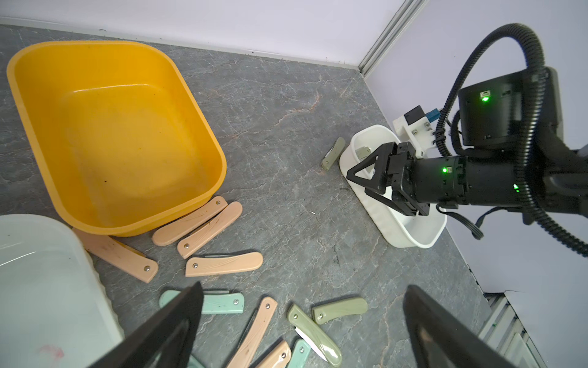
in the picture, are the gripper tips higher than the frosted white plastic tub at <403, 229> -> no
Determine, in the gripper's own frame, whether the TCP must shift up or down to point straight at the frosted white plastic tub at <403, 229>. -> down
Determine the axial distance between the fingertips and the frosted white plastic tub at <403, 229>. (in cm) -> 23.0 cm
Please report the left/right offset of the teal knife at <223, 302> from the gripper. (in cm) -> 9.2 cm to the left
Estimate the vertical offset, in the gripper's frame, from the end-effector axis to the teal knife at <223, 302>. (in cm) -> 15.7 cm down
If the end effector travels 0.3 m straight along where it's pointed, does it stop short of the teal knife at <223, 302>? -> no
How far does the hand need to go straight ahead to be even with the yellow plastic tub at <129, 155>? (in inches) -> 8.3 in
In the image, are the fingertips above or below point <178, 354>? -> above
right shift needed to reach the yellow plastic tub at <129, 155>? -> no
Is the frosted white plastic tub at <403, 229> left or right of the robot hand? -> right
